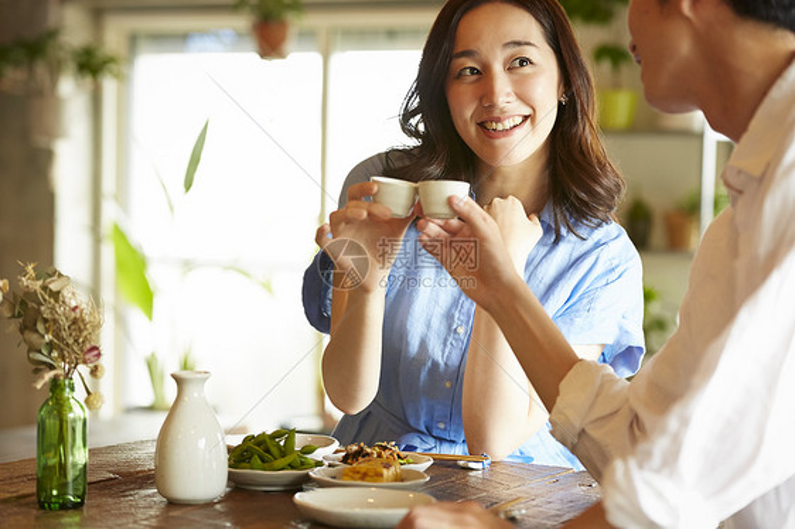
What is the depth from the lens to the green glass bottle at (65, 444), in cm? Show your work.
Edges: (62, 379), (62, 509)
Physical size across the view ~ 18.4 cm
Apparent size = 509 - 379 = 130 px
Focal length ~ 970 px
Depth = focal length * physical size / apparent size = 970 * 18.4 / 130 = 137.3 cm
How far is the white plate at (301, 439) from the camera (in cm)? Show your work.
Edges: (225, 440), (339, 447)
Physical size across the view ~ 20.2 cm
Apparent size = sqrt((339 - 225)**2 + (447 - 440)**2) = 114 px
Depth = focal length * physical size / apparent size = 970 * 20.2 / 114 = 171.9 cm
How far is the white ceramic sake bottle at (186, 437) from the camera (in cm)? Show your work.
Edges: (190, 370), (190, 504)
Physical size across the view ~ 19.1 cm
Apparent size = 504 - 370 = 134 px
Depth = focal length * physical size / apparent size = 970 * 19.1 / 134 = 138.3 cm
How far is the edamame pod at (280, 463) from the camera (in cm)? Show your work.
Edges: (263, 469), (297, 457)
Physical size across the view ~ 5.5 cm
Apparent size = sqrt((297 - 263)**2 + (469 - 457)**2) = 36 px
Depth = focal length * physical size / apparent size = 970 * 5.5 / 36 = 148.2 cm
